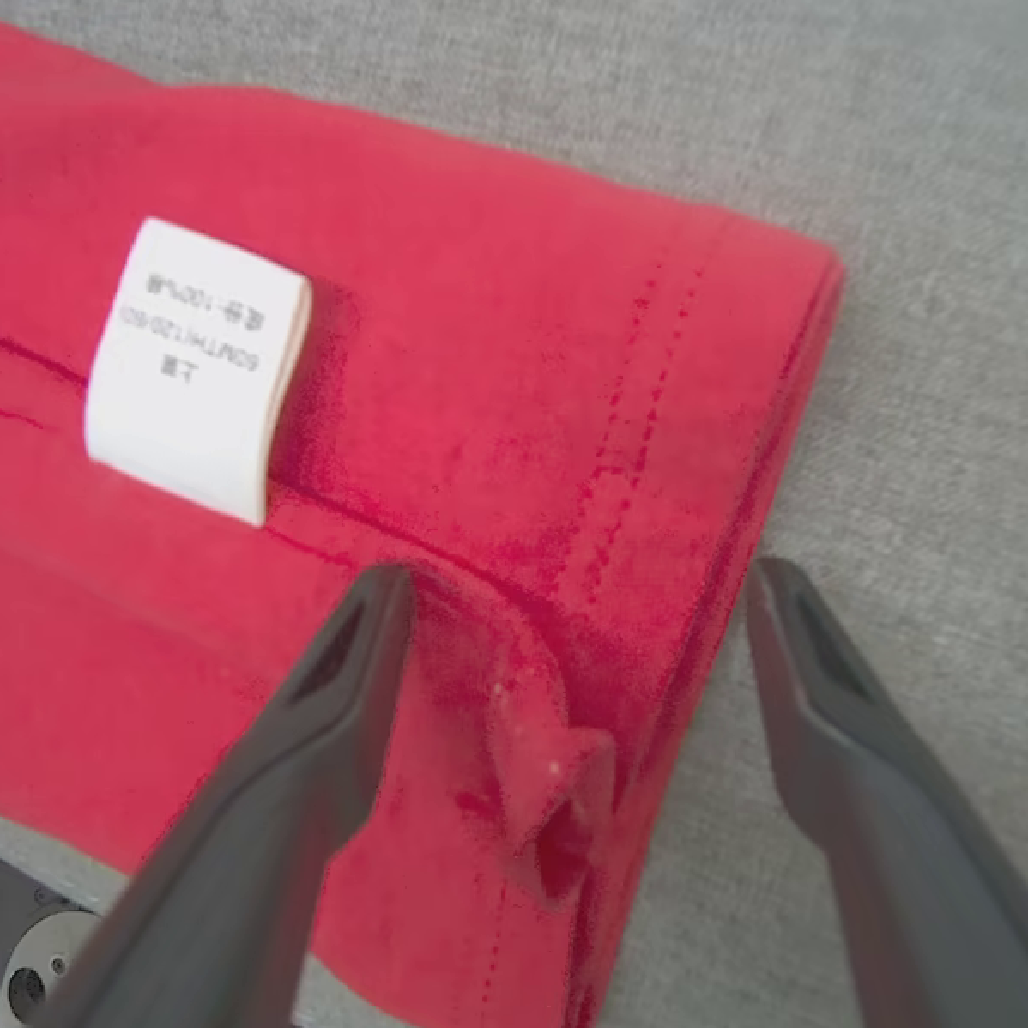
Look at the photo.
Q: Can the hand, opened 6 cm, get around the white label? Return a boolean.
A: true
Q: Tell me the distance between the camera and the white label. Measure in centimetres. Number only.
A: 10.0
